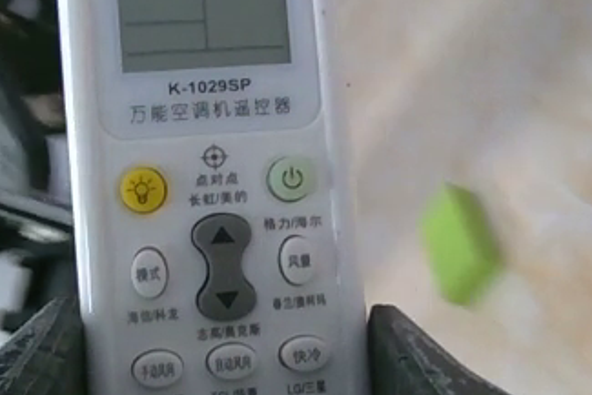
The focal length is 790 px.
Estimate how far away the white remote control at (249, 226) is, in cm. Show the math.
True size ≈ 4.6 cm
Endpoints: (75, 241), (351, 218)
Size in pixels = sqrt((351 - 75)^2 + (241 - 218)^2) = 277 px
Depth = focal length * true size / size in pixels = 790 * 4.6 / 277 = 13.1 cm
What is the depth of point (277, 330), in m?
0.131
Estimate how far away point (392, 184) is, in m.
0.421
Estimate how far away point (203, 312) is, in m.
0.130
